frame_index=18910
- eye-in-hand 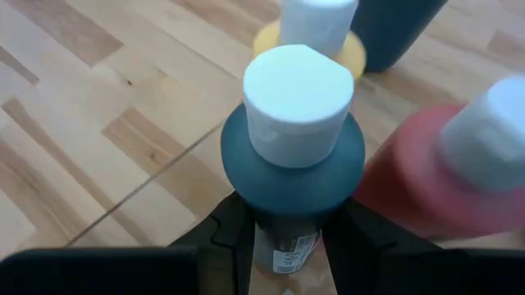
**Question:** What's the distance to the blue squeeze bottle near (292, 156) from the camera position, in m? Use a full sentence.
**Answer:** The z-distance from the camera to the blue squeeze bottle near (292, 156) is 0.068 metres.

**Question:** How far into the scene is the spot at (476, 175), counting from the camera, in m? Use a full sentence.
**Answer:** In camera coordinates, the spot at (476, 175) has a depth of 0.079 metres.

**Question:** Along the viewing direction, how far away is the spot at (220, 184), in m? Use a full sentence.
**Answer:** The spot at (220, 184) appears at a camera distance of 0.231 metres.

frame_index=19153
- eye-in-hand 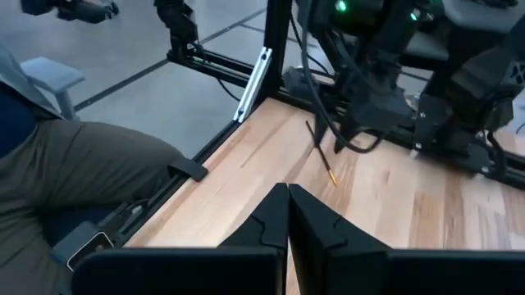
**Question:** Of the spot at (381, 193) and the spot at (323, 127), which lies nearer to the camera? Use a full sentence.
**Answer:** In the depth comparison of the spot at (381, 193) and the spot at (323, 127), the closer one is the spot at (323, 127).

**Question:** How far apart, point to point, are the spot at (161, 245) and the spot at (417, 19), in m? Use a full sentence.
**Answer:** Between the spot at (161, 245) and the spot at (417, 19), the distance is 0.387 metres.

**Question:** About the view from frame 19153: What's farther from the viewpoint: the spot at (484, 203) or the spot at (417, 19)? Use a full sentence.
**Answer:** Between the spot at (484, 203) and the spot at (417, 19), the more distant from the lens is the spot at (484, 203).

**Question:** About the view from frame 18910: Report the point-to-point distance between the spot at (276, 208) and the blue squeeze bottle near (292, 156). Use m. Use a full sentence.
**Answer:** A string stretched from the spot at (276, 208) to the blue squeeze bottle near (292, 156) would measure 0.016 metres.

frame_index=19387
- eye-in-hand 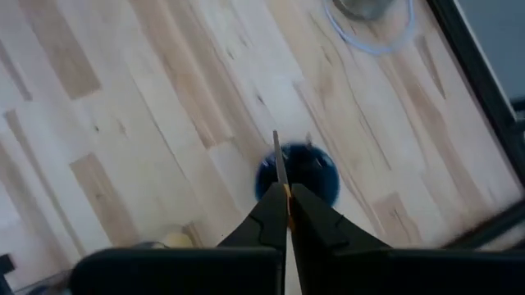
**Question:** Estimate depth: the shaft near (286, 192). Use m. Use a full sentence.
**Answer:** Relative to the camera, the shaft near (286, 192) sits at a depth of 0.094 metres.

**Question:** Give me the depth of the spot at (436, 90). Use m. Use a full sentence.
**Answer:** By my estimate, the spot at (436, 90) is 0.407 metres from the camera.

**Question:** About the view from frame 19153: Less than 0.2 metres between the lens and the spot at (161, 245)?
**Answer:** nope

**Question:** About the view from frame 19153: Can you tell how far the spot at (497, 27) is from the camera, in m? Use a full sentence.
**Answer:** The z-distance from the camera to the spot at (497, 27) is 0.418 metres.

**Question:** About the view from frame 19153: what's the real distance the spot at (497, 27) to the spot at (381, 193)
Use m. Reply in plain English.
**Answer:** Straight-line distance, the spot at (497, 27) to the spot at (381, 193): 0.321 metres.

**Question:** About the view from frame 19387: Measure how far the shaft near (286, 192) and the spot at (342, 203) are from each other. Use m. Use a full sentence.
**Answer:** From the shaft near (286, 192) to the spot at (342, 203) it is 0.324 metres.

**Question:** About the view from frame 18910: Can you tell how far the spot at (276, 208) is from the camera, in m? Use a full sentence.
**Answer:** The estimated depth of the spot at (276, 208) from the camera is 0.074 metres.

